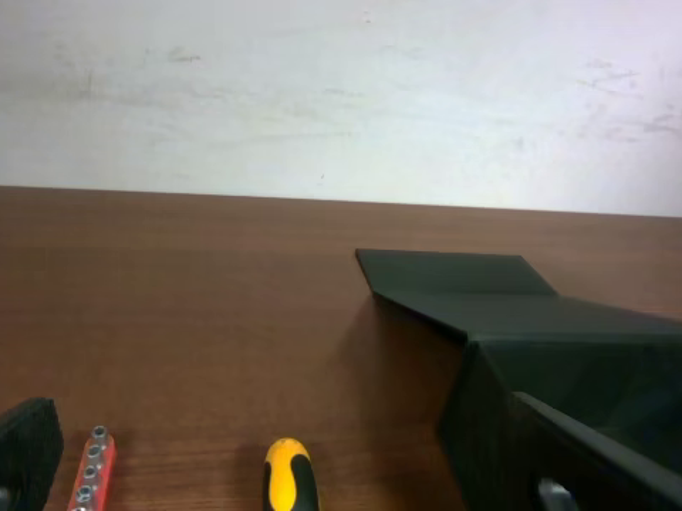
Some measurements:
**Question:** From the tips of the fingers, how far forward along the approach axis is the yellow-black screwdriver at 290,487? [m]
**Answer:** 0.088 m

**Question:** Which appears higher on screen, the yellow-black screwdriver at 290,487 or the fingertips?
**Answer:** the fingertips

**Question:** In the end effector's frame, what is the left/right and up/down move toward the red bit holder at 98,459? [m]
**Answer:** left by 0.101 m, down by 0.140 m

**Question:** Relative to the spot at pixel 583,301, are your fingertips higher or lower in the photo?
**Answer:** lower

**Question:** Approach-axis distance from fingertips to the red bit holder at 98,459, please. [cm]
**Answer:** 10.8 cm

